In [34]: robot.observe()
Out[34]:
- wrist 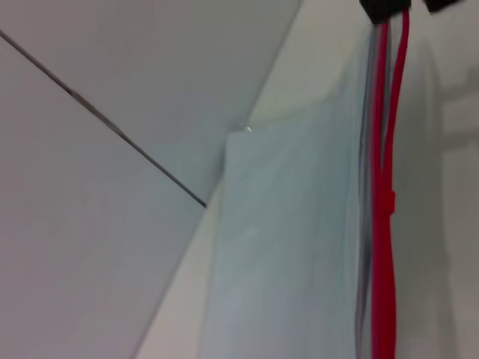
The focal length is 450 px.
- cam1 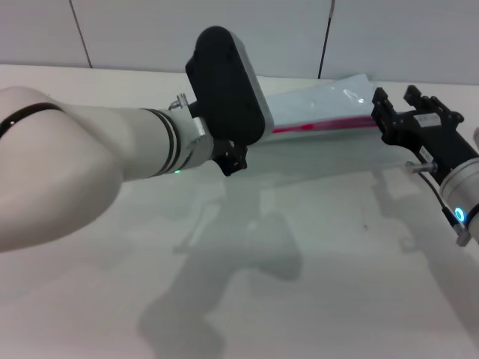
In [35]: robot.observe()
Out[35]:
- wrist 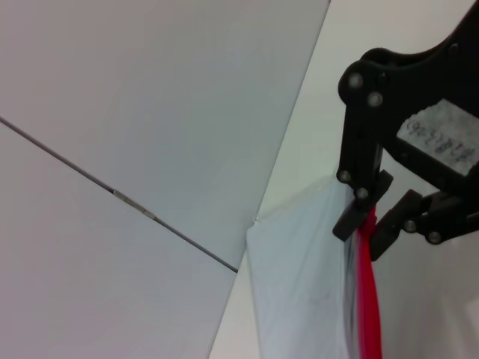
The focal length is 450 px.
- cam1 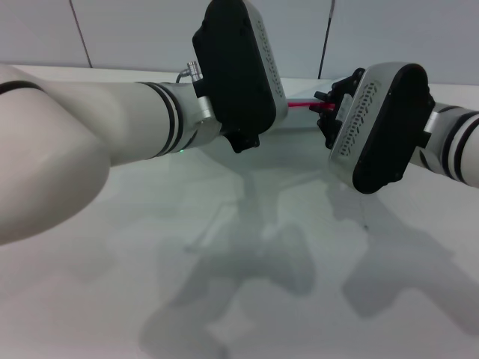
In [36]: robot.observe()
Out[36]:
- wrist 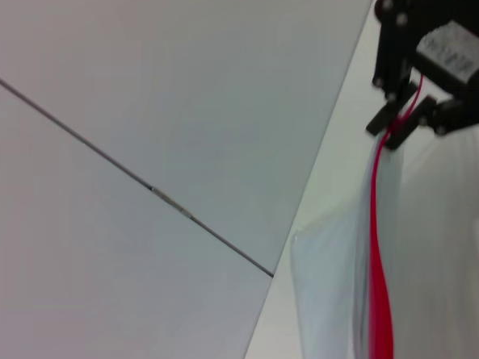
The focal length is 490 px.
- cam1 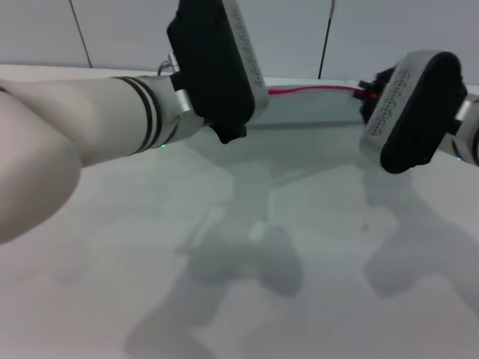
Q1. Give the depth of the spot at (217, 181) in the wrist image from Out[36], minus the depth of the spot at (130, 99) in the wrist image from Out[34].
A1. 3.0 inches

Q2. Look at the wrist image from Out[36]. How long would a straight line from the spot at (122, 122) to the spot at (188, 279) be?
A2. 5.5 inches

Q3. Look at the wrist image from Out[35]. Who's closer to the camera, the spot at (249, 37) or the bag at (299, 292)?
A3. the bag at (299, 292)

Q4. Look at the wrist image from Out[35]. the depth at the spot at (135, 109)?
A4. 15.1 inches

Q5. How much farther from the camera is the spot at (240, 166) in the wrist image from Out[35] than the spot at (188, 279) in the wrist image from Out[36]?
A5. 2.5 inches

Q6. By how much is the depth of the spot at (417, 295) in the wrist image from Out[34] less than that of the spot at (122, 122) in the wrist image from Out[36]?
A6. 3.9 inches

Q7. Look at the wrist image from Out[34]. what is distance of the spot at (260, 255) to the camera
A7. 14.2 inches

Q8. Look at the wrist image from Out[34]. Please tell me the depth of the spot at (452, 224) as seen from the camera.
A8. 11.2 inches

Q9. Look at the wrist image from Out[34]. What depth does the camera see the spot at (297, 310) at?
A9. 12.4 inches

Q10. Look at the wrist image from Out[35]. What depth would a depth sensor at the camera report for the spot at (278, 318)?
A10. 15.5 inches

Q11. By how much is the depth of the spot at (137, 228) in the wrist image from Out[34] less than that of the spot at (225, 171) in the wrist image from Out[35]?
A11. 3.1 inches

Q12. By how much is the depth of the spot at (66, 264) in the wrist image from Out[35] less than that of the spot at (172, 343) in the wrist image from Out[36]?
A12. 2.4 inches

